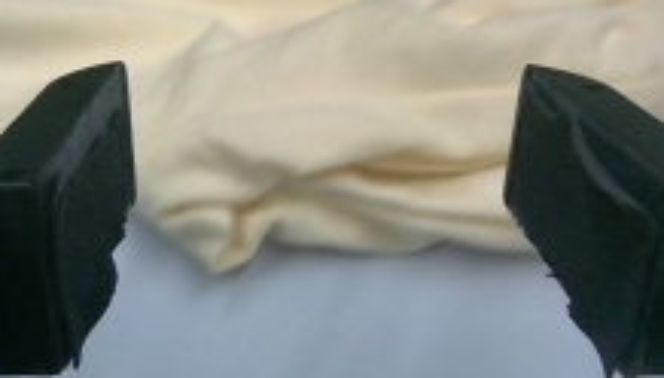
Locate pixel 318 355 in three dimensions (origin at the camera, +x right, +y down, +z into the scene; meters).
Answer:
(-0.004, 0.048, 0.196)

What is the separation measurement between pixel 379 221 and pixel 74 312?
0.465 ft

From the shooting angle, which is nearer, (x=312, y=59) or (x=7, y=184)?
(x=7, y=184)

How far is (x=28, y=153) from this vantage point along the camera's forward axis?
0.249 feet

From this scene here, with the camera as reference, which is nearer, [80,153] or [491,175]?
[80,153]

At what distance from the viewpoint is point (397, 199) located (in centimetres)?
20.6

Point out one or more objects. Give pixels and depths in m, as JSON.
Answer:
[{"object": "cloth", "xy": [318, 59], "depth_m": 0.219}]

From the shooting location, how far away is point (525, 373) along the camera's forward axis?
0.631ft

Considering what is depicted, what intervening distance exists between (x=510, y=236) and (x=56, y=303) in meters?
0.16

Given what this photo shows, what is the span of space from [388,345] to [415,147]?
59mm

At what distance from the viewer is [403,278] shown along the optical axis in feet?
0.69

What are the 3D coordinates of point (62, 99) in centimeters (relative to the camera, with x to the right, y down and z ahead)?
(-3.8, -1.3, 9.0)

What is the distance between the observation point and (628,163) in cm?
8.3

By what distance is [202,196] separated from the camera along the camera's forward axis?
0.20 metres

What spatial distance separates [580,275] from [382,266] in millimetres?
123

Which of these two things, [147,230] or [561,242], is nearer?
[561,242]

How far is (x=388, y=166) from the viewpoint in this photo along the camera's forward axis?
0.686 ft

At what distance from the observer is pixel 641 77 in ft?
0.70
